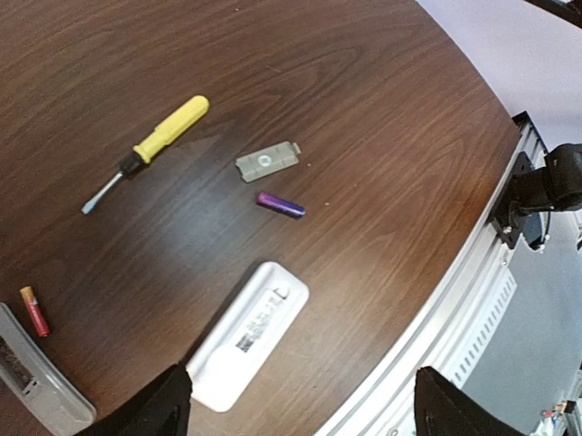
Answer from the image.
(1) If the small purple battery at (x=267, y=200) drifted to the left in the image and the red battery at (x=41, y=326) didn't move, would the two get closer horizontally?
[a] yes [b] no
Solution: a
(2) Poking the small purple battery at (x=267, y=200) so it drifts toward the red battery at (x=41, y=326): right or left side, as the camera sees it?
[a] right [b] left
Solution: a
